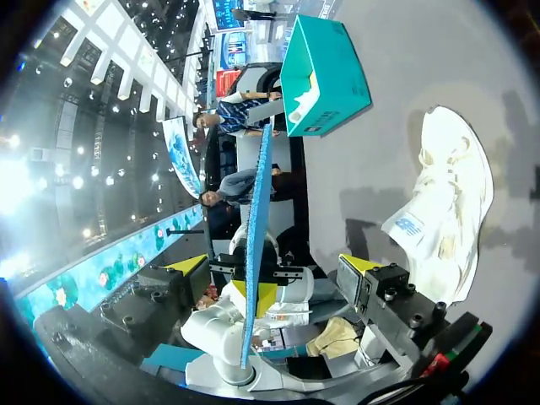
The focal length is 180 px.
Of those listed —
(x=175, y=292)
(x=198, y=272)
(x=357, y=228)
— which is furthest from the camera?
(x=357, y=228)

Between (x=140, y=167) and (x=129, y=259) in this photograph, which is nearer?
(x=129, y=259)

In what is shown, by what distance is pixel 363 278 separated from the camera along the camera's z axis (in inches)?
3.00

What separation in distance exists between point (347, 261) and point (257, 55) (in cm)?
617.8

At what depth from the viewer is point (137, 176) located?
15.039 ft

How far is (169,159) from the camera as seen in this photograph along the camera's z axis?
238.53 inches

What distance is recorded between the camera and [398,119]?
268 millimetres

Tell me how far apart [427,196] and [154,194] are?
22.447 ft

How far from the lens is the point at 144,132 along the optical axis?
474.4 centimetres

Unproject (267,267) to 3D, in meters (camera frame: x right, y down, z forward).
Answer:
(-0.009, 0.099, 0.228)

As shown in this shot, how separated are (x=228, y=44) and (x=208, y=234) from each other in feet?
23.692

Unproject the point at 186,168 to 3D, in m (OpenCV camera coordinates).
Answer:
(-3.184, -0.961, 5.973)

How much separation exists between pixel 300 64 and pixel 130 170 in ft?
19.321

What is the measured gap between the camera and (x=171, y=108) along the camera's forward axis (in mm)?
6000

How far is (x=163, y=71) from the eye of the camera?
4.956 metres

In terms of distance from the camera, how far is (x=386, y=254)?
343 millimetres

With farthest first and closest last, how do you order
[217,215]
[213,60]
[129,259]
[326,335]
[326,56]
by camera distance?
[213,60] > [129,259] > [217,215] > [326,335] > [326,56]

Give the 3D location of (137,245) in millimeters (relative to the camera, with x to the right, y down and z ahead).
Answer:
(-4221, 1573, 4218)

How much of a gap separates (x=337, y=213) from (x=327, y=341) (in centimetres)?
167.4

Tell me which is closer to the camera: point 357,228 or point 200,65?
point 357,228

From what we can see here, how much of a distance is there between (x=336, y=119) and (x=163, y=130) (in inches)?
284.59

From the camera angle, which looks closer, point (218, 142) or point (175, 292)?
point (175, 292)

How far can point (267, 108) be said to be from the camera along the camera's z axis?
0.764 metres
